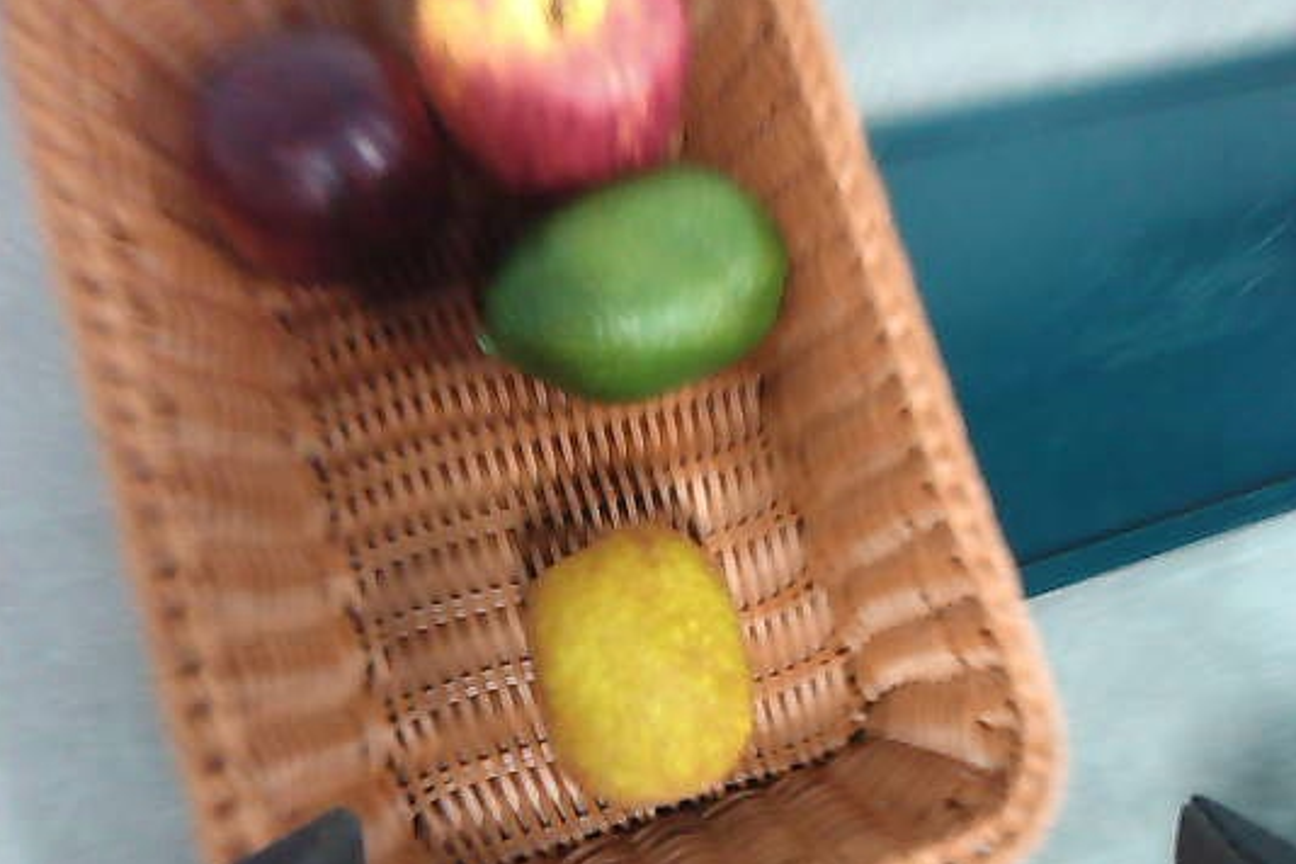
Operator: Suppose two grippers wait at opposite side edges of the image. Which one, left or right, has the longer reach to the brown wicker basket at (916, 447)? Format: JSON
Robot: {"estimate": "left"}
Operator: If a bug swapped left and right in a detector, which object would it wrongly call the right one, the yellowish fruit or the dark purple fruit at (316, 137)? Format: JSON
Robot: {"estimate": "the dark purple fruit"}
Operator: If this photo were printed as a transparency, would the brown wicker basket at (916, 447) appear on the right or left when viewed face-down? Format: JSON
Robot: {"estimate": "left"}
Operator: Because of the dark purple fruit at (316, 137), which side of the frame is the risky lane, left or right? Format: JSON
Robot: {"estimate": "left"}
